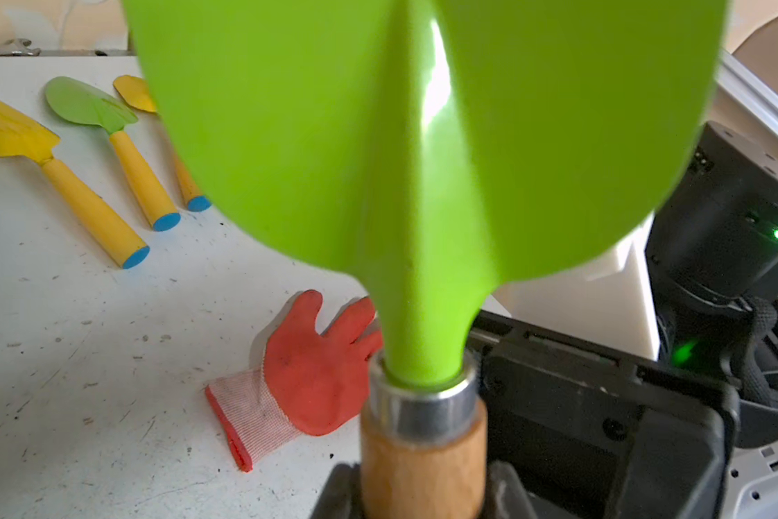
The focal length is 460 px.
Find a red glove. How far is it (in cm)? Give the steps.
Position in the image: (307, 393)
Edge pixels: (266, 345), (344, 423)
Apparent size = sqrt((344 - 266)^2 + (423 - 345)^2) = 110 px
Physical size: about 9.3 cm
Depth = focal length * physical size / apparent size = 460 * 9.3 / 110 = 38.9 cm
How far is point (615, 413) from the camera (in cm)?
14.4
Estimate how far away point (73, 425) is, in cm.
30.2
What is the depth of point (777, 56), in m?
0.541
